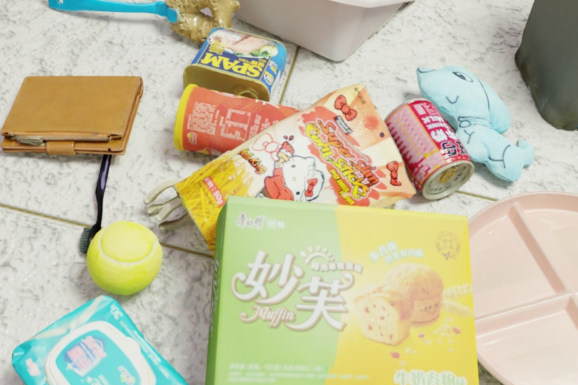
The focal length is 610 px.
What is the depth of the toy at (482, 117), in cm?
70.4
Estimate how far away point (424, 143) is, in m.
0.621
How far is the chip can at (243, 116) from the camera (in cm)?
64.2
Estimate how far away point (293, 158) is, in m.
0.541
